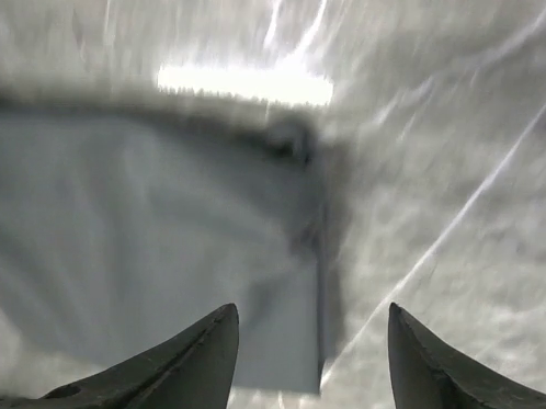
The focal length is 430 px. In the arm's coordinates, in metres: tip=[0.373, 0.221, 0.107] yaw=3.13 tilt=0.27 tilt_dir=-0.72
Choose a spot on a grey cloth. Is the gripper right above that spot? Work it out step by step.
Grey cloth: at (116, 227)
Spot straight below the gripper: (353, 185)
Offset right in the image ≈ -0.126 m
Offset up in the image ≈ -0.026 m
Image right, in the arm's axes = (cos(yaw), sin(yaw)) = (cos(3.13), sin(3.13)) = (-1.000, 0.012)
Image up, in the arm's axes = (-sin(yaw), cos(yaw)) = (-0.012, -1.000)
Move = offset right × image right + offset up × image up = -0.126 × (-1.000, 0.012) + (-0.026) × (-0.012, -1.000) = (0.126, 0.024) m
Target = tip + move = (0.373, 0.221) + (0.126, 0.024) = (0.499, 0.245) m
Length of the move = √(0.126² + 0.024²) = 0.128 m
Lined up (within 0.02 m)? 0.128 ≥ 0.02, so no
